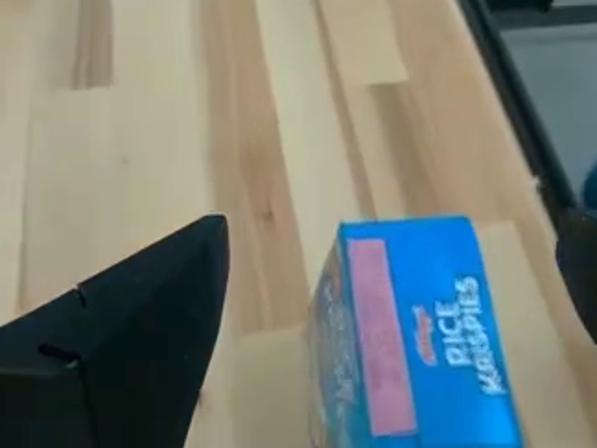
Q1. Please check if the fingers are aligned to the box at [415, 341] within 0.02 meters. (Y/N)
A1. N.

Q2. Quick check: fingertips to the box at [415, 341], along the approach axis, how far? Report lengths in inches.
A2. Approx. 1.8 inches.

